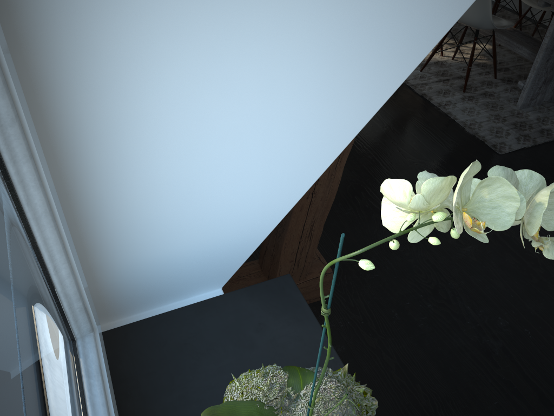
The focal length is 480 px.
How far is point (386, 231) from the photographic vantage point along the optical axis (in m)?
2.29

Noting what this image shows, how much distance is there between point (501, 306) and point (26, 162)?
1991mm

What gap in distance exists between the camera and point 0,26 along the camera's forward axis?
386 millimetres

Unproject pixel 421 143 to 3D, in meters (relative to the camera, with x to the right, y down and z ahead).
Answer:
(0.87, -0.38, 2.87)

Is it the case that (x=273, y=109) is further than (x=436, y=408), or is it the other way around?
(x=436, y=408)

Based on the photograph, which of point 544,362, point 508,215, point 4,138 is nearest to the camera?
point 508,215

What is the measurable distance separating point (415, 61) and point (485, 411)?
1431 millimetres

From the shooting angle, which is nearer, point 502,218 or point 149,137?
point 502,218

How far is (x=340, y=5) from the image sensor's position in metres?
0.55

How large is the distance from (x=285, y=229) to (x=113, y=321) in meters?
0.96

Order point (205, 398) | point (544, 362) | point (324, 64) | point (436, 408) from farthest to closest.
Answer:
point (544, 362) > point (436, 408) > point (205, 398) > point (324, 64)

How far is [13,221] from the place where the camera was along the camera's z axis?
4.41m

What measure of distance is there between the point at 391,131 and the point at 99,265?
2.56 metres

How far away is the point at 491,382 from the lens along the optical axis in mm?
1719

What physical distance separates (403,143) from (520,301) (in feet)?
3.90

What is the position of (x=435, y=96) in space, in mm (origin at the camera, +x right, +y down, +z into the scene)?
(1093, -768, 3313)

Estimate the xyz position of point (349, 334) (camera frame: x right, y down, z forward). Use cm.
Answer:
(28, 49, 184)

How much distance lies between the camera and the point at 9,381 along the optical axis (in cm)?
455

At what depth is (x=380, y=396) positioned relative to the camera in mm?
1660

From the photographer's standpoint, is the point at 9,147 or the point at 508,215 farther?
the point at 9,147

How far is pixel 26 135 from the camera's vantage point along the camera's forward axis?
41 cm

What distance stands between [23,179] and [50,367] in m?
4.43

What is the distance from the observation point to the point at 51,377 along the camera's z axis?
13.8 feet
